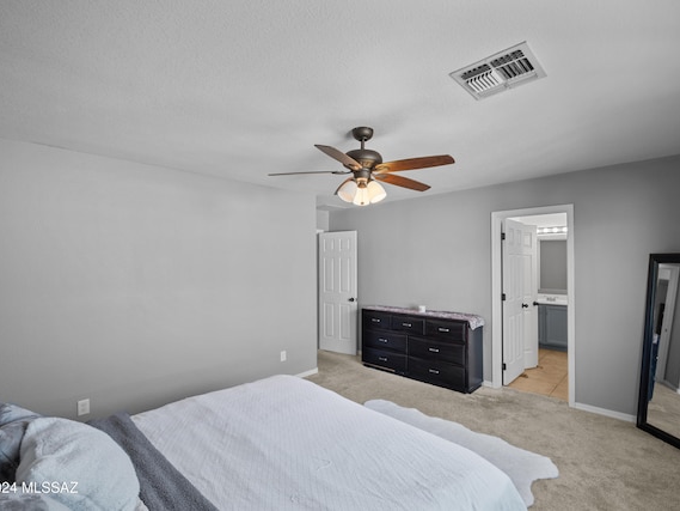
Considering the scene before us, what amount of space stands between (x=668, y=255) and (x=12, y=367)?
528 cm

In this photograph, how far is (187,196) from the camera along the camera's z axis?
3.54m

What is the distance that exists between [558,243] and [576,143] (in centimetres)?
426

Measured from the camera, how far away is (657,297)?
2.90 m

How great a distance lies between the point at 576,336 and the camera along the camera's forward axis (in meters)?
3.44

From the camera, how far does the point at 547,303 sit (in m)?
5.49

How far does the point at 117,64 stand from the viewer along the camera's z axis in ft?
5.52

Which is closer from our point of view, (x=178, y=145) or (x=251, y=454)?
(x=251, y=454)

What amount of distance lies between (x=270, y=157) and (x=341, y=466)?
2.42 meters

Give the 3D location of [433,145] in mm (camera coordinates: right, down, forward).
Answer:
(740, -866, 2682)

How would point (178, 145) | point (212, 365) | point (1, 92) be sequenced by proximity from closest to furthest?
point (1, 92)
point (178, 145)
point (212, 365)

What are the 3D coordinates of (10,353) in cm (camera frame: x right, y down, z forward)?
(-241, 72, 265)

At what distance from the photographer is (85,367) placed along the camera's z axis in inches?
116

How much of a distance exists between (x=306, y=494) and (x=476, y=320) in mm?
3145

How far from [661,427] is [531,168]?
251cm

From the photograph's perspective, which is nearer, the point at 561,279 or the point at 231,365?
the point at 231,365

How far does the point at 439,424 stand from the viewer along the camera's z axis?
3069mm

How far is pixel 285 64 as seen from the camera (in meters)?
1.64

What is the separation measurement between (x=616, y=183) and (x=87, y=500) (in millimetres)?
4295

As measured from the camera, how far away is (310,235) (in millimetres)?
4548

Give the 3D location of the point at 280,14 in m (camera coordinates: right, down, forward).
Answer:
(-0.22, -0.91, 1.32)

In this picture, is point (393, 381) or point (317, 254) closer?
point (393, 381)

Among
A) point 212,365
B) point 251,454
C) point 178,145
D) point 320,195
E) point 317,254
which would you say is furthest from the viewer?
point 317,254
